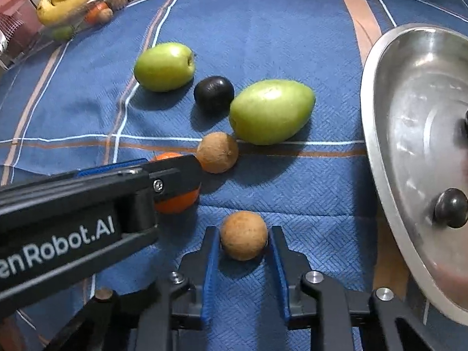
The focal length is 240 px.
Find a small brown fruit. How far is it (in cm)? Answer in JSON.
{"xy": [217, 150], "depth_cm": 13.4}
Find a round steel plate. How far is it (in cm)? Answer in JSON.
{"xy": [425, 74], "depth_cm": 13.8}
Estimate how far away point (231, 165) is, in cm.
14.2
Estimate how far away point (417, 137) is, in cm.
13.1
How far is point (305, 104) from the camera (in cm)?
12.6
